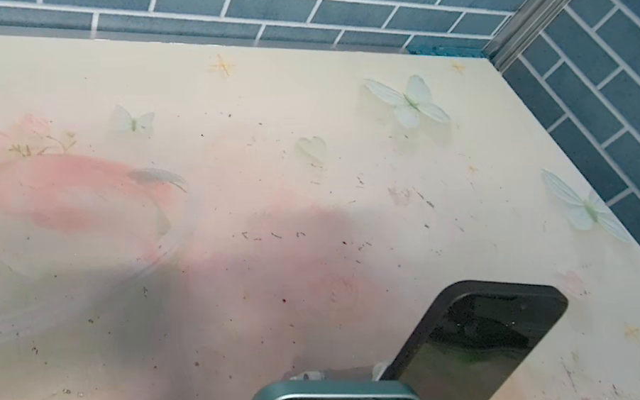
I need to know: is point (342,211) nearer the camera than point (498,355) is?
1. No 2. Yes
Answer: 1
If I'm looking through this camera, how far away is point (362,118)?
1. 61.0cm 2. 117.8cm
Answer: 1
Please tell me the depth of point (86,323) as seen from the camera.
1. 133.4cm 2. 31.4cm 3. 82.3cm 4. 50.8cm
Answer: 2
